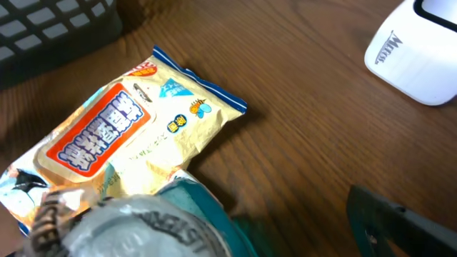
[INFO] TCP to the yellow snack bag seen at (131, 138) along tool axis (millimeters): 114
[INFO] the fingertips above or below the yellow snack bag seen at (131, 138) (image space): below
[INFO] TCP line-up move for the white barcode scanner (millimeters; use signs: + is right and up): [+163, +49]
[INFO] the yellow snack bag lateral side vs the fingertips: left
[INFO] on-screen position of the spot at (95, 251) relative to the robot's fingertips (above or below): below
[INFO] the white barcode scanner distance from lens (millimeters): 203
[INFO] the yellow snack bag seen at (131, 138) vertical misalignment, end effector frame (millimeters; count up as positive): -25
